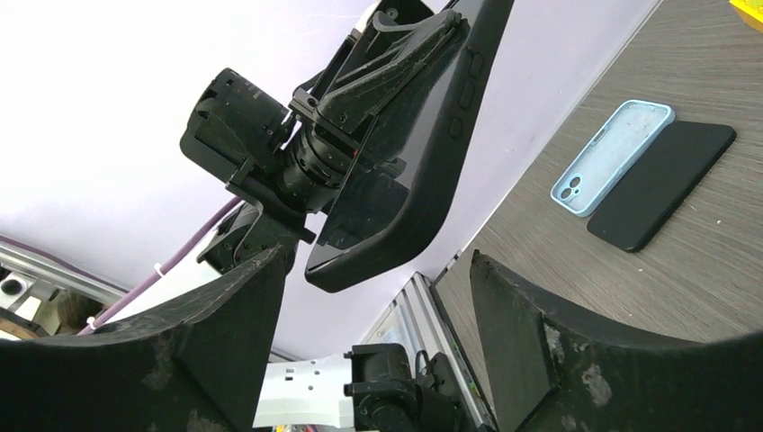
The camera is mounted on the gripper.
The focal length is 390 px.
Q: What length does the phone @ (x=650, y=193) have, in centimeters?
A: 14.7 cm
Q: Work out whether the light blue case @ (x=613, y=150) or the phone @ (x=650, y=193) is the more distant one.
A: The light blue case
